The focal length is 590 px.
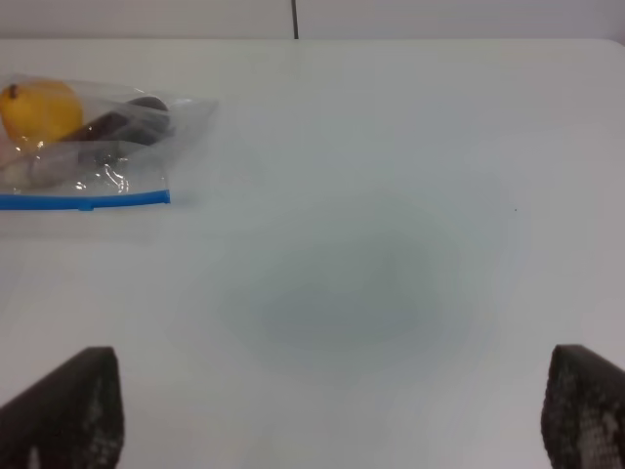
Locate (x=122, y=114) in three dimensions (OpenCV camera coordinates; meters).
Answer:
(-0.175, -0.110, 0.546)

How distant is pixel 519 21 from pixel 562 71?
0.254 feet

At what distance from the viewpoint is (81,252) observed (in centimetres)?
46.1

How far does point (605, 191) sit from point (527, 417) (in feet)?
0.731

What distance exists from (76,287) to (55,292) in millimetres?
15

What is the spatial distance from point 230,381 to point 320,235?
0.137m

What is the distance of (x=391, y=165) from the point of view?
51.8 cm

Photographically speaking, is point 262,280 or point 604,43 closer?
point 262,280

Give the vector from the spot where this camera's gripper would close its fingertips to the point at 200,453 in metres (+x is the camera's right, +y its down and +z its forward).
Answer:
(-0.071, 0.101, 0.238)

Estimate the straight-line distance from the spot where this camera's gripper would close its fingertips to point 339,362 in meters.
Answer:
0.279

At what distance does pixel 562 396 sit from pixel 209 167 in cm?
43.8

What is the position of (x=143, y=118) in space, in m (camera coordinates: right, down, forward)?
(-0.158, -0.107, 0.550)

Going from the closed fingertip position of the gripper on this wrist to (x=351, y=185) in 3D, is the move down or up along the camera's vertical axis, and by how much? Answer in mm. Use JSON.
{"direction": "up", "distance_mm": 72}

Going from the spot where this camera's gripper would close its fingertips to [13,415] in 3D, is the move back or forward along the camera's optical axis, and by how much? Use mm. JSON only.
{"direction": "back", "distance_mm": 30}

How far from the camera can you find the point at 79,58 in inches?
25.41

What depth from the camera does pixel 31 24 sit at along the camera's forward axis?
0.664m

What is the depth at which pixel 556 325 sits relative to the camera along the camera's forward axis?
407mm

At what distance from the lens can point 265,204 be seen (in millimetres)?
491

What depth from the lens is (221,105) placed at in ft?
1.909

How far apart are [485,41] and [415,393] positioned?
0.422 m

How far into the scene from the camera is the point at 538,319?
0.411 m

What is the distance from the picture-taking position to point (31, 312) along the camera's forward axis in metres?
0.429

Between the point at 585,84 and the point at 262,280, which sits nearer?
the point at 262,280

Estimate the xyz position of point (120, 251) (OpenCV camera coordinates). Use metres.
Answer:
(-0.150, 0.013, 0.461)
